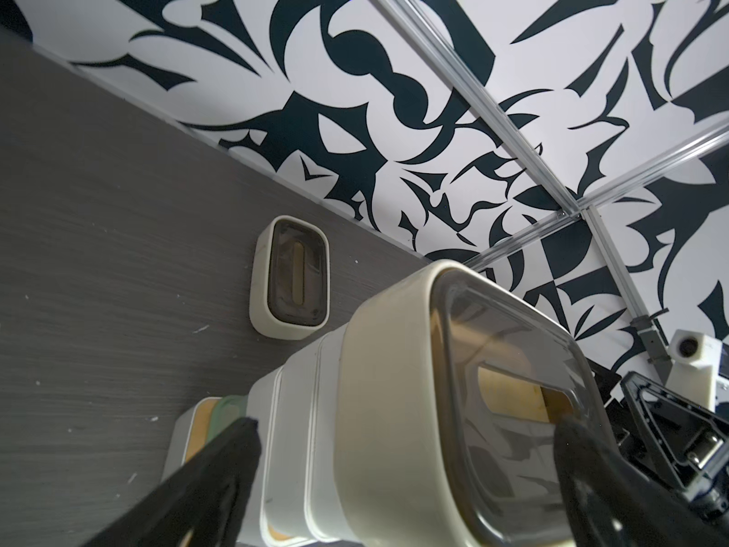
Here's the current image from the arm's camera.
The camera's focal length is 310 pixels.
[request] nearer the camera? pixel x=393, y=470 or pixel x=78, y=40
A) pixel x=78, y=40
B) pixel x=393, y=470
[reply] B)
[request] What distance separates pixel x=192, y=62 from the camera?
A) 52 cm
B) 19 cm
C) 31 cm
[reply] A)
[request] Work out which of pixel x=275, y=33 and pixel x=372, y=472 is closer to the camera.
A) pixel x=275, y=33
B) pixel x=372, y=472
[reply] B)
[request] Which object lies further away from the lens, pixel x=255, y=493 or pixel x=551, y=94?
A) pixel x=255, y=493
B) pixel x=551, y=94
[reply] B)
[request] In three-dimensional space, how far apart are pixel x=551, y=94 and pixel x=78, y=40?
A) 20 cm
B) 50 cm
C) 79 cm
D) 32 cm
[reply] C)
